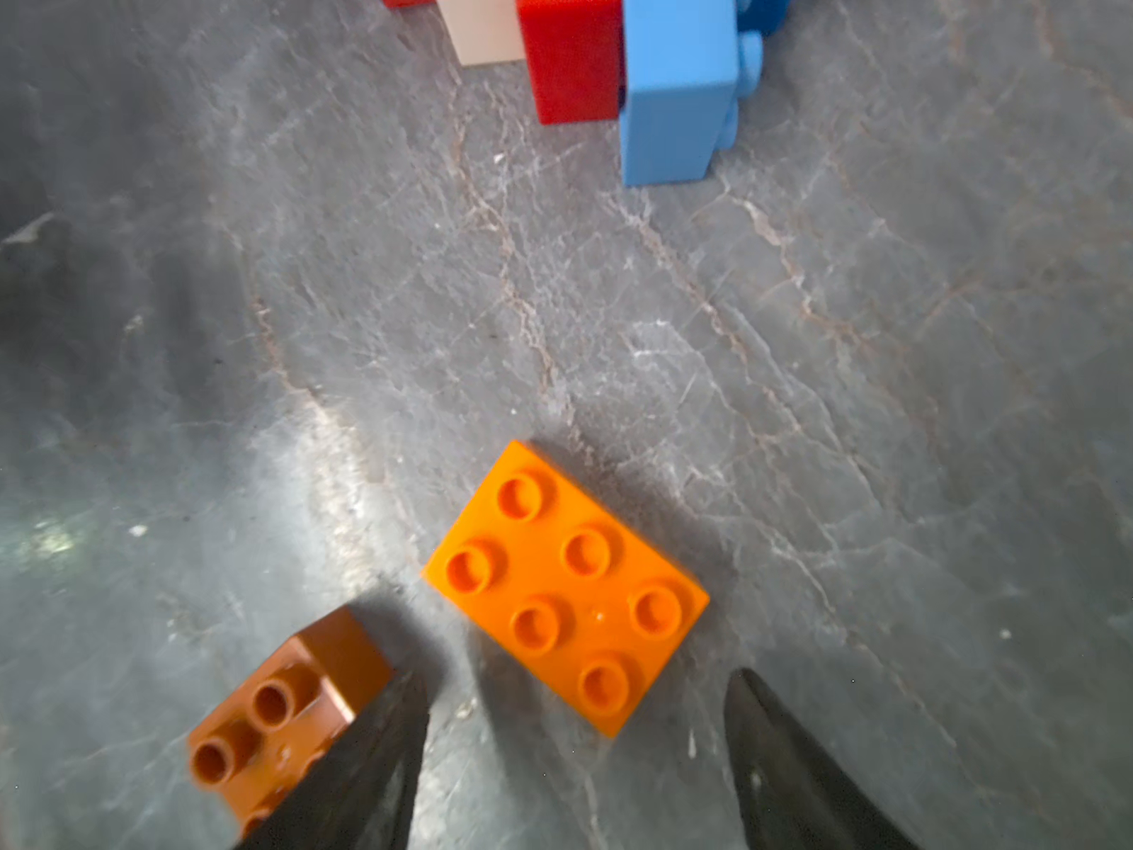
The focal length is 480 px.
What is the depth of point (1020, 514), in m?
0.104
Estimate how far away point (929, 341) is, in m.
0.108
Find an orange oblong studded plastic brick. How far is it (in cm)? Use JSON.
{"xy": [578, 597], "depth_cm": 9.3}
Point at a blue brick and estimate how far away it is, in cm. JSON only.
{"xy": [692, 66], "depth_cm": 8.3}
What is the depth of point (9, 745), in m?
0.120
